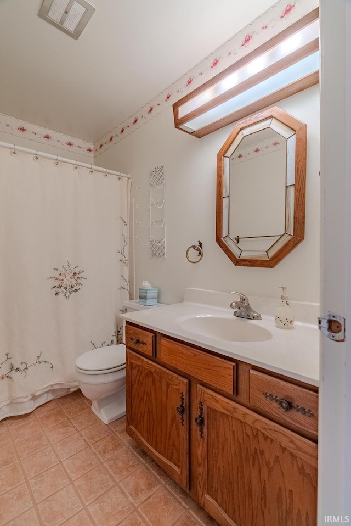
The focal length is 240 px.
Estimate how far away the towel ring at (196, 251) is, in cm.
163.5
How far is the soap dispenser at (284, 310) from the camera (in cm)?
111.2
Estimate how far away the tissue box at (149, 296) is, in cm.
187.8
